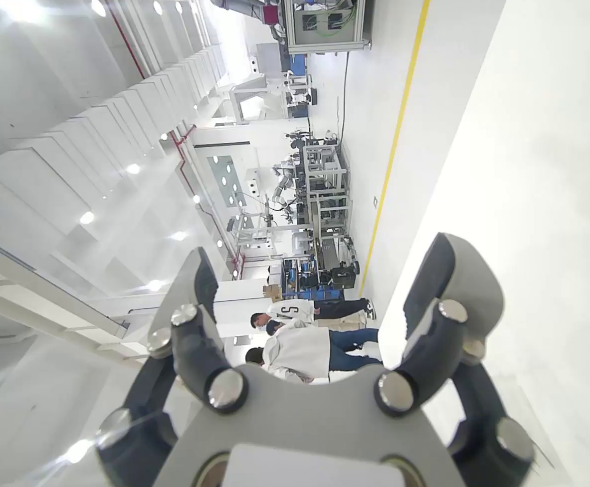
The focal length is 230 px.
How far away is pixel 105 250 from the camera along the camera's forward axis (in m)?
6.63

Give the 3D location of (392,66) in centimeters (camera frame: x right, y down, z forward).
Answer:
(91.6, -165.3, 190.4)

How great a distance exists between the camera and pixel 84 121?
5507mm

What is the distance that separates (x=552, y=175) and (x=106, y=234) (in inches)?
340.27

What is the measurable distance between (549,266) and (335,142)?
5124mm

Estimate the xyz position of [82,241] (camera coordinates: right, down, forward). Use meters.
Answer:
(-5.517, -0.093, 6.345)

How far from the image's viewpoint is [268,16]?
92.67 inches

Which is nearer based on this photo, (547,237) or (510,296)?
(547,237)

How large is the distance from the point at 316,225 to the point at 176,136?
7.59 metres

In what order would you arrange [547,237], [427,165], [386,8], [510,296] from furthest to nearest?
[386,8], [427,165], [510,296], [547,237]

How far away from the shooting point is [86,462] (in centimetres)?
555.2

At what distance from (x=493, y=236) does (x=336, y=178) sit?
13.964 feet

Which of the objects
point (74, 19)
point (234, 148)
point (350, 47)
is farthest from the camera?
point (234, 148)

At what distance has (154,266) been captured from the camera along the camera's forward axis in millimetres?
8071

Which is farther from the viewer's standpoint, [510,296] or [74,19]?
[74,19]

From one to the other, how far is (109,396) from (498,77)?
30.399ft

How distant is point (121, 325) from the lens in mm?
6340

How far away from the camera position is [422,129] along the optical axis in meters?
1.54

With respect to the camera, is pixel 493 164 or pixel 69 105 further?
pixel 69 105

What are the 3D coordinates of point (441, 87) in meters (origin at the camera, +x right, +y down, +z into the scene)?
(0.926, -0.989, 1.272)

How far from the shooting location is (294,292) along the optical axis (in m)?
6.02

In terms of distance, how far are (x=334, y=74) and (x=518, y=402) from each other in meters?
5.65

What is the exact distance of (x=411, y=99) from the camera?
1653 millimetres
